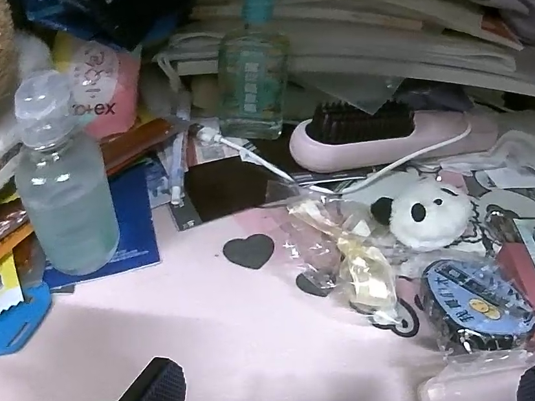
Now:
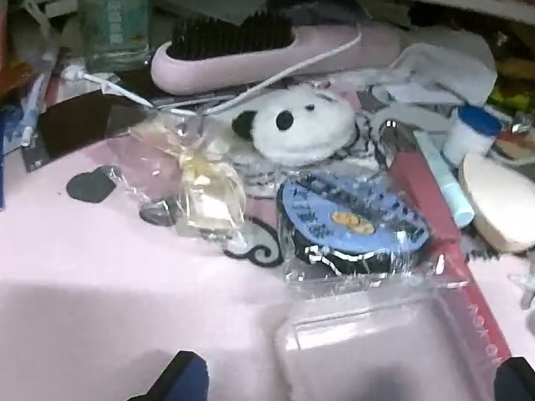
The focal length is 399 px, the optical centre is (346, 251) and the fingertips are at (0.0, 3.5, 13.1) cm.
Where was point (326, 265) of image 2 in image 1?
[470, 344]
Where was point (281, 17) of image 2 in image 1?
[401, 103]
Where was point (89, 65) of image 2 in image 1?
[223, 128]
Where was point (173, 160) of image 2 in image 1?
[329, 240]
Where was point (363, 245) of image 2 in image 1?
[495, 328]
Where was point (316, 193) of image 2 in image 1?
[454, 281]
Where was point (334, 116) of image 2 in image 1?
[459, 210]
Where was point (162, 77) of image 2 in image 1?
[302, 155]
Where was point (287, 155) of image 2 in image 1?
[420, 243]
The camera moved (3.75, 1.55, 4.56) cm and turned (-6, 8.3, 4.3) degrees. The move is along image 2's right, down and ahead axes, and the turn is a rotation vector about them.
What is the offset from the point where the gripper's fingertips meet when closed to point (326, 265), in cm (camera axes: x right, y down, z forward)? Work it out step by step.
Same point in image 1: (470, 344)
Lens distortion: too large to triangulate
Depth by eye ≈ 14.3 cm
Right of the camera = (x - centre x) * depth / focal length = (326 - 346) * 14.3 / 399 = -0.7 cm
Down from the camera = (y - centre y) * depth / focal length = (265 - 251) * 14.3 / 399 = 0.5 cm
Offset = (right, down, depth) - fingertips = (-0.7, 0.5, 14.3) - (0.0, 3.5, 13.1) = (-0.7, -3.0, 1.2) cm
Between the fingers? no
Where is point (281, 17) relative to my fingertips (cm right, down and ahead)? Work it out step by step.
Same point in image 1: (401, 103)
Lens distortion: too large to triangulate
Depth by eye ≈ 23.0 cm
Right of the camera ≈ -4.4 cm
Down from the camera ≈ -15.6 cm
Offset = (right, down, depth) - fingertips = (-4.4, -15.6, 23.0) - (0.0, 3.5, 13.1) = (-4.4, -19.1, 9.9) cm
Between the fingers? no
